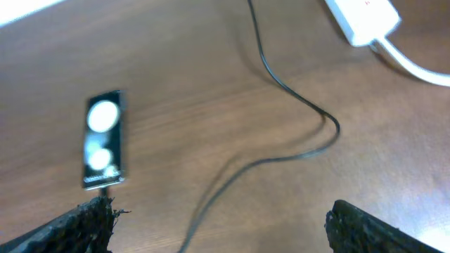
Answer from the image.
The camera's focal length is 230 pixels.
The white adapter seen at column 368, row 17: how do the jaws need to move on all three axes to get there? Use mm.

202 mm right, 77 mm up and 281 mm forward

